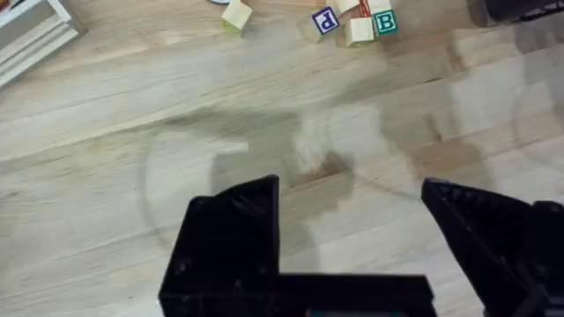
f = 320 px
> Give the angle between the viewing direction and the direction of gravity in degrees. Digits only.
7
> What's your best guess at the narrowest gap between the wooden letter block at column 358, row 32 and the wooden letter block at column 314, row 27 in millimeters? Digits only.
14
